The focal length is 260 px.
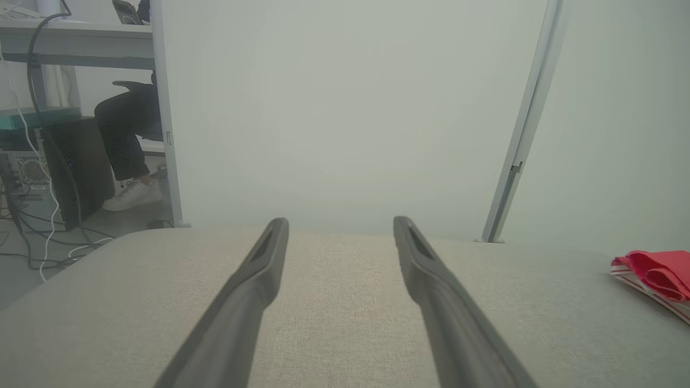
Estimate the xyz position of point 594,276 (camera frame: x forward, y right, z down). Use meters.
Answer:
(0.447, 0.439, 0.121)

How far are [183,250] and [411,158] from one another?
59.1 cm

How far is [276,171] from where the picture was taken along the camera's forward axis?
2.362ft

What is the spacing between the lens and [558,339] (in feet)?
0.970

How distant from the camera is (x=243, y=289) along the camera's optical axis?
7.1cm

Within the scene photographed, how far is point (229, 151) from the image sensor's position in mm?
692

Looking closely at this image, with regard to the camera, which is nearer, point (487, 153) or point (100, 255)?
point (100, 255)

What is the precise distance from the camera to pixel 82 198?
1236 mm

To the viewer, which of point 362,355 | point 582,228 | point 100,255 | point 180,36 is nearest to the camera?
point 362,355

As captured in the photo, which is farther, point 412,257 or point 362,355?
point 362,355

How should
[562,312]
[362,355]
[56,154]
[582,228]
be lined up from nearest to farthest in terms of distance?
[362,355] < [562,312] < [582,228] < [56,154]

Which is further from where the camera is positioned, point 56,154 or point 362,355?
point 56,154

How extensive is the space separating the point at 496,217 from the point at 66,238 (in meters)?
1.744

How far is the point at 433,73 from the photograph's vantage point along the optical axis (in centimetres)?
67.7

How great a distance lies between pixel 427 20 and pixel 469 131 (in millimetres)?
306

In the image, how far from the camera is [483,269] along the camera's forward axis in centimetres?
42.5

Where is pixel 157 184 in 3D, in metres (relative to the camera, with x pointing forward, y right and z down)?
(1.648, -1.190, -0.149)

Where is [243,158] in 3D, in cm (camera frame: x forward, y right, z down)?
(70.1, -27.1, -13.0)

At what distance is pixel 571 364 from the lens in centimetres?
26.5

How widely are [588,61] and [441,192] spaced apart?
539 mm

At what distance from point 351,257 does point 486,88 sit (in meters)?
0.614

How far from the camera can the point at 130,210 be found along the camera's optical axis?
1522 millimetres

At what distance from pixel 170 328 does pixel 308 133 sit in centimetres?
53.9
